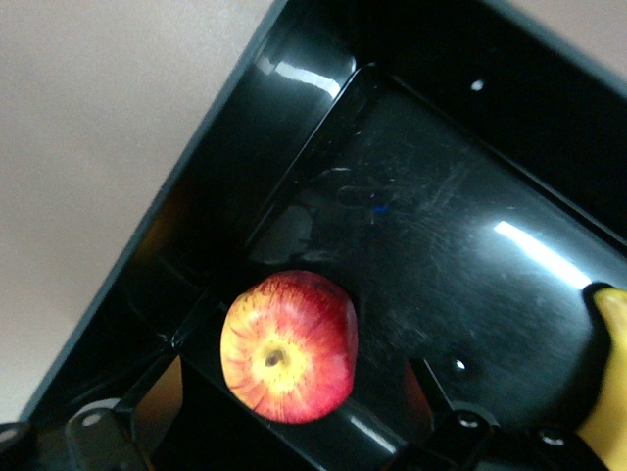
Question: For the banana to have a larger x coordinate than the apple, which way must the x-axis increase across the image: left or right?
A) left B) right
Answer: B)

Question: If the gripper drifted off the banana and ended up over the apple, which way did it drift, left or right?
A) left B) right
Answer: A)

